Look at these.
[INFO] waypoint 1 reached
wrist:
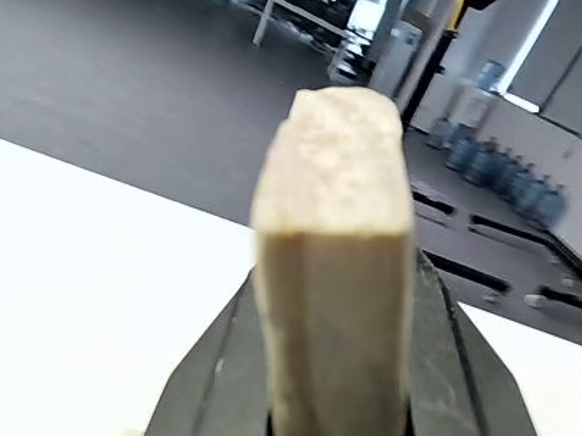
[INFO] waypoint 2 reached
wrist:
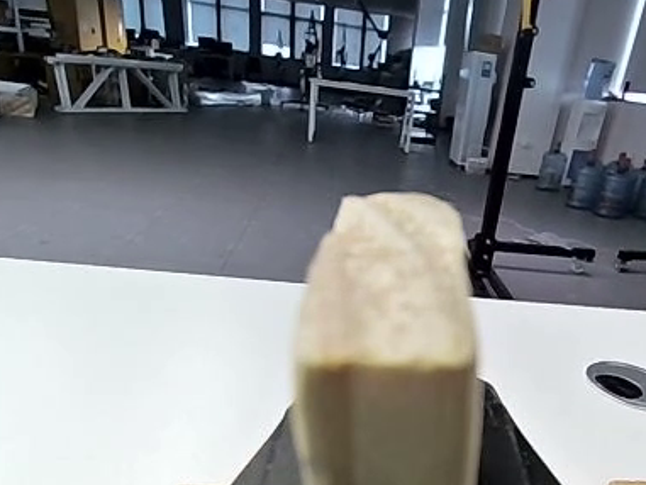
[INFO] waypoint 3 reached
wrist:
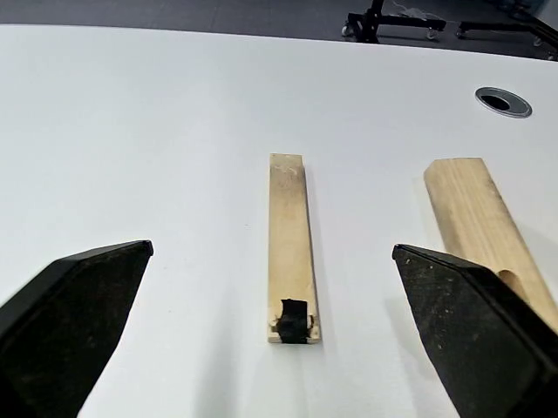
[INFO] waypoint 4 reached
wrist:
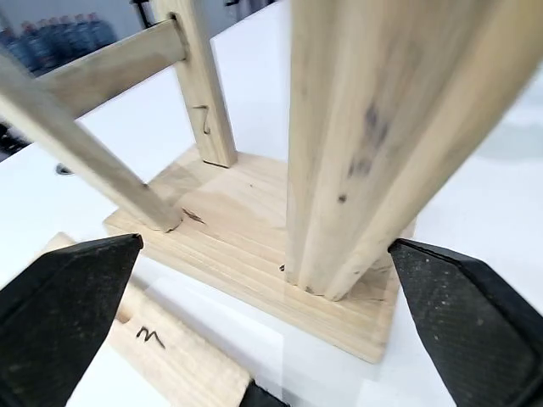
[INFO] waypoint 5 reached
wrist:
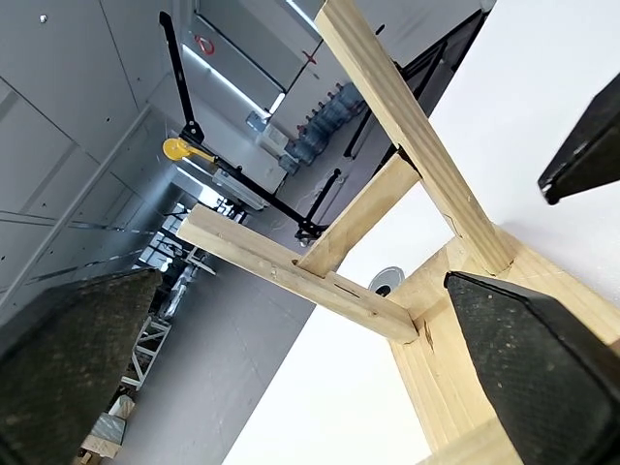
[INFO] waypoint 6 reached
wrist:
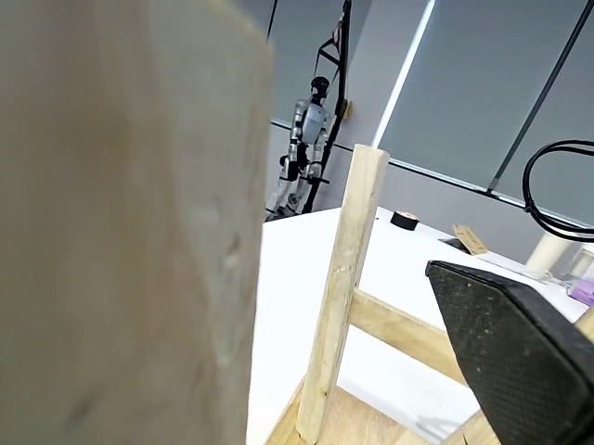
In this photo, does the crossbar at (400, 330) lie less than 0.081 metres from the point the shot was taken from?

nope

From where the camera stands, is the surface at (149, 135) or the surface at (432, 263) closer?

the surface at (149, 135)

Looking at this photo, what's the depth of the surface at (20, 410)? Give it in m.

0.040 metres

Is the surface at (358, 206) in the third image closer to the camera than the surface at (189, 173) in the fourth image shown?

yep

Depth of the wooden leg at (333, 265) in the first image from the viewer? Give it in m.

0.048 metres

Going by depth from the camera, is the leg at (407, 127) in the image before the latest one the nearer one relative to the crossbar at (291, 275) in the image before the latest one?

yep

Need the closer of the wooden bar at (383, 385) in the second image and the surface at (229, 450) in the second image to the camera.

the wooden bar at (383, 385) in the second image

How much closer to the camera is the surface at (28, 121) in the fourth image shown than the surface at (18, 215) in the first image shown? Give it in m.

0.234 metres

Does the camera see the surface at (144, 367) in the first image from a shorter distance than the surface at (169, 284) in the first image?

yep

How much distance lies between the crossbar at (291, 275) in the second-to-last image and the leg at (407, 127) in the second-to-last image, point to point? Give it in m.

0.120 metres

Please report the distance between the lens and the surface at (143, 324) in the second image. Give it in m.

0.354 metres

